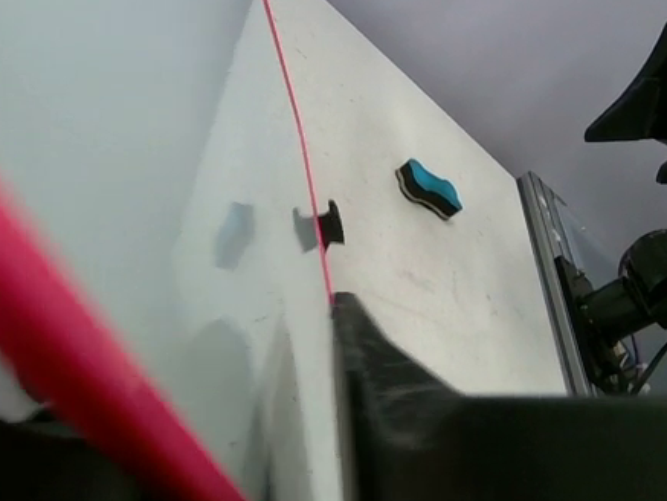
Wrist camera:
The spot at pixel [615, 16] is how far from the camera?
30.5 inches
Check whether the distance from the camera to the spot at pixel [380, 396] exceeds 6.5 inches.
No
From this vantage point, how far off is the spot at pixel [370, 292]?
16.8 inches
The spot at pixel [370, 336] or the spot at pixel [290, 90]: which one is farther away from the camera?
The spot at pixel [290, 90]
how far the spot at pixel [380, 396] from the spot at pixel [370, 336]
1.1 inches
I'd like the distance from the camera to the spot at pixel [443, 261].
21.4 inches
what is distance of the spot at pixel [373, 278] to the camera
17.4 inches
